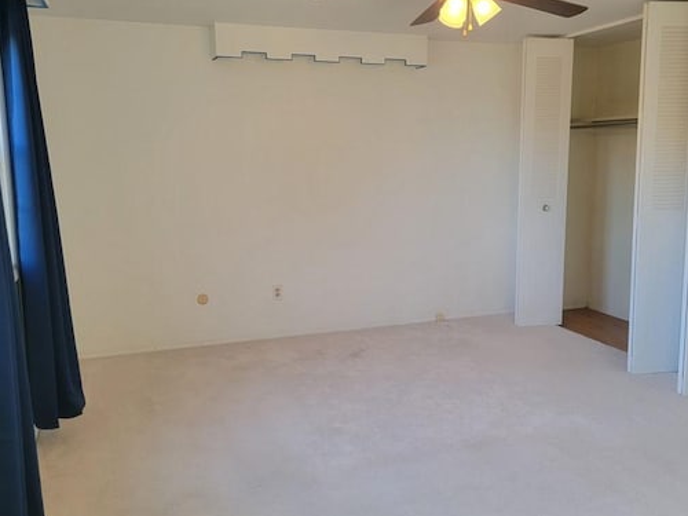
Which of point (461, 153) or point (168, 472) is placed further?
point (461, 153)

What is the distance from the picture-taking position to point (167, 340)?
15.3ft

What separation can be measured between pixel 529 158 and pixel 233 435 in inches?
125

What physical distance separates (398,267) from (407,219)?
0.41 meters

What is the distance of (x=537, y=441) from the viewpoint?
9.98 ft

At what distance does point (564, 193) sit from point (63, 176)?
12.5 feet

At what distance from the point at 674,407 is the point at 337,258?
8.57ft

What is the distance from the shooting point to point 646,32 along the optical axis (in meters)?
3.66

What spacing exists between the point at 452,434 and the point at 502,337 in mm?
1793

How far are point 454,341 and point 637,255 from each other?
4.82 ft

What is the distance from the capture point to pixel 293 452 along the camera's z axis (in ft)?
9.87

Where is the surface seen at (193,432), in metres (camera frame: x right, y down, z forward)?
(-0.78, 0.91, 3.25)

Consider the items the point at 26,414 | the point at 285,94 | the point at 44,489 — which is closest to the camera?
the point at 26,414

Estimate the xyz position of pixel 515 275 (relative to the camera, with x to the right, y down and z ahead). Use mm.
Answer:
(1503, 157, 5334)

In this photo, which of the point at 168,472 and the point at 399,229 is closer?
the point at 168,472

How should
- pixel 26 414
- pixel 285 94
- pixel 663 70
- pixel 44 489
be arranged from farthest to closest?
pixel 285 94 → pixel 663 70 → pixel 44 489 → pixel 26 414

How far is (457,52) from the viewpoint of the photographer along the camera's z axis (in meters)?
5.02

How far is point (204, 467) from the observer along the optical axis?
289 centimetres

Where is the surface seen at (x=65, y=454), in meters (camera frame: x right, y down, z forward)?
(-1.34, 0.94, 3.03)

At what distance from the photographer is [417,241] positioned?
5.17 m

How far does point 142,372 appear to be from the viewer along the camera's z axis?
4172 mm

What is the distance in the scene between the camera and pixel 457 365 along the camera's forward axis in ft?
13.7

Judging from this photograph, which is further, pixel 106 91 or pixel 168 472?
pixel 106 91
